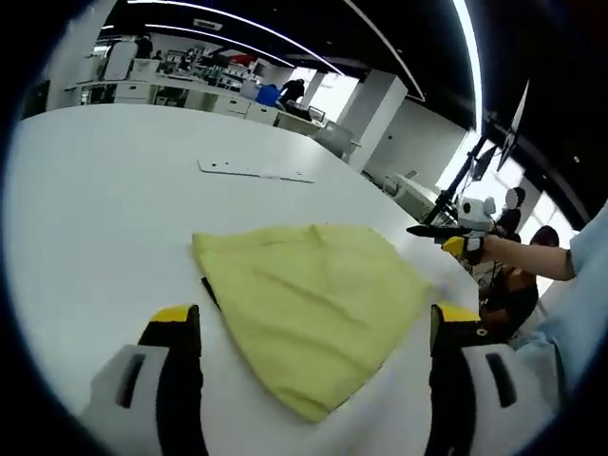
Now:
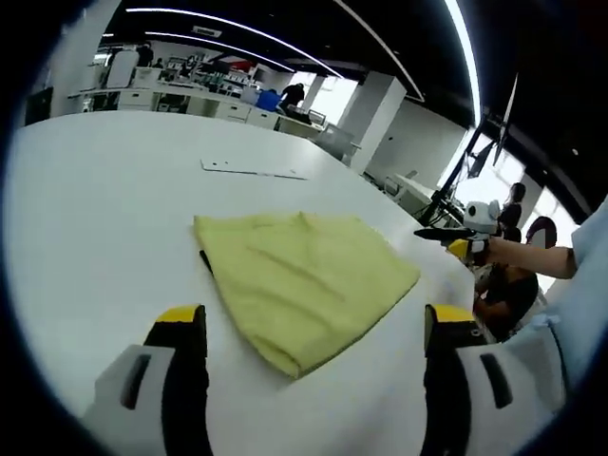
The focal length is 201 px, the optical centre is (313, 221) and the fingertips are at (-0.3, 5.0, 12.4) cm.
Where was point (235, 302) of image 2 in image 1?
[245, 340]
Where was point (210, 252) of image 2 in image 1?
[213, 279]
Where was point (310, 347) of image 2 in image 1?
[328, 386]
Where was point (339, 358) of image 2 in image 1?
[357, 393]
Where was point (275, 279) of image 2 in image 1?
[288, 310]
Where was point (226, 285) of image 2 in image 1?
[234, 320]
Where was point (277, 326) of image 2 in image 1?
[293, 367]
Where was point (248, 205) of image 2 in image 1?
[252, 216]
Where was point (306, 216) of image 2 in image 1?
[318, 228]
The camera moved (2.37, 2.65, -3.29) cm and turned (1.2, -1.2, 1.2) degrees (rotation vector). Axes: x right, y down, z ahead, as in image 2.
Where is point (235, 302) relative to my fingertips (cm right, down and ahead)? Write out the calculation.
In image 1: (245, 340)
Lens distortion: too large to triangulate
Depth ≈ 16.5 cm
Right of the camera ≈ -7.3 cm
Down from the camera ≈ 7.5 cm
Offset = (right, down, depth) - fingertips = (-7.3, 7.5, 16.5) - (-0.3, 5.0, 12.4) = (-7.0, 2.5, 4.1) cm
Would closing now pinch that exact spot? no
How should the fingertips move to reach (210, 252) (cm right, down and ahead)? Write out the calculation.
In image 1: (213, 279)
Lens distortion: too large to triangulate
Depth ≈ 19.9 cm
Right of the camera ≈ -11.4 cm
Down from the camera ≈ 3.4 cm
Offset = (right, down, depth) - fingertips = (-11.4, 3.4, 19.9) - (-0.3, 5.0, 12.4) = (-11.1, -1.6, 7.5) cm
Would closing now pinch that exact spot? no
